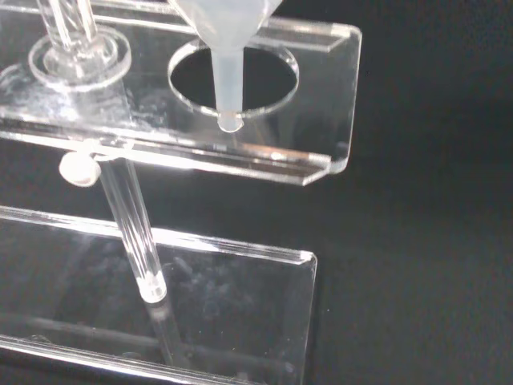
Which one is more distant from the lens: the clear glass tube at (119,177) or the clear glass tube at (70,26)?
The clear glass tube at (119,177), by depth.
